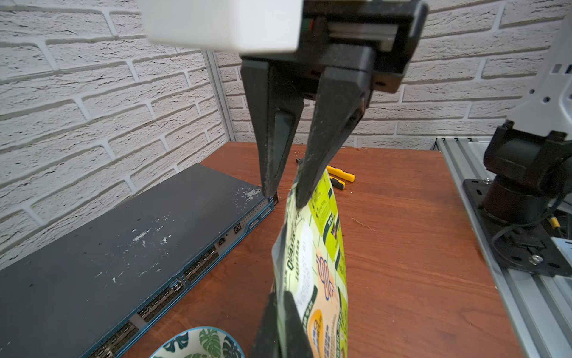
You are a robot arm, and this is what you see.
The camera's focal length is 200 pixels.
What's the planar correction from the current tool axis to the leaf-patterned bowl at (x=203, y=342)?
left by 0.086m, then down by 0.156m
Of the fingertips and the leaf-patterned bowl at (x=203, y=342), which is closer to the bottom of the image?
the leaf-patterned bowl at (x=203, y=342)
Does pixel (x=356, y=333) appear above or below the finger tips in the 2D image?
below
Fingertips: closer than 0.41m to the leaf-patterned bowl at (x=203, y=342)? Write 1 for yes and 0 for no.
1
